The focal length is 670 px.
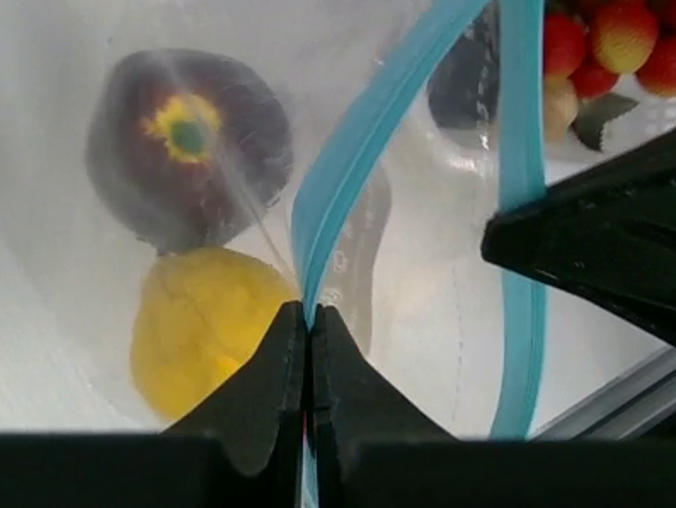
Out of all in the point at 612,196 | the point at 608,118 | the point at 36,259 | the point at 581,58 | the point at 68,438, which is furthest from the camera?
the point at 608,118

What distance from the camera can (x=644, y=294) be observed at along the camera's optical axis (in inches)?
6.56

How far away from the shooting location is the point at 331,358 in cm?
10.9

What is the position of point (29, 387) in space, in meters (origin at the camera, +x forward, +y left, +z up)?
(0.355, 0.167, -0.072)

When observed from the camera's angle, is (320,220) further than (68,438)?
Yes

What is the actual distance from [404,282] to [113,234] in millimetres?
166

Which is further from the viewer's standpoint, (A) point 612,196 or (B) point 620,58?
(B) point 620,58

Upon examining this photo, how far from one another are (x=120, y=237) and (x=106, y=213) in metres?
0.015

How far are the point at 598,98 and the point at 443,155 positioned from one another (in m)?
0.163

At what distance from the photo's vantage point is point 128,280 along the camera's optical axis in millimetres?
369

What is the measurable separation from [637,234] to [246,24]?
27.4 cm

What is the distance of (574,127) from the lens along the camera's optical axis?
45.9 cm

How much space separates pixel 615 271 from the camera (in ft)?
0.548

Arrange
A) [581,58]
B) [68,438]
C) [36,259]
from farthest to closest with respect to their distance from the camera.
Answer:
[581,58]
[36,259]
[68,438]

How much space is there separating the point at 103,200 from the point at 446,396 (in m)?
0.236

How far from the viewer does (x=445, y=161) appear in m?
0.355

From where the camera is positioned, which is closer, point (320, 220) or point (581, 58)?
point (320, 220)

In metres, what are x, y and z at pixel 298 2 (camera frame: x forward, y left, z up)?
(0.368, 0.022, 0.141)

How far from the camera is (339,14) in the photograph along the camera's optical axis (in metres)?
0.356

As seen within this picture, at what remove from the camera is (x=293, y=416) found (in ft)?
0.282

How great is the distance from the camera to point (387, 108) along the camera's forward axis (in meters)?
0.136

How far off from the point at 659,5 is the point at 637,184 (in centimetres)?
28.1

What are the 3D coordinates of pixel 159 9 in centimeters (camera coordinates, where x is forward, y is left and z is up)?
(36.1, 9.9, 13.6)
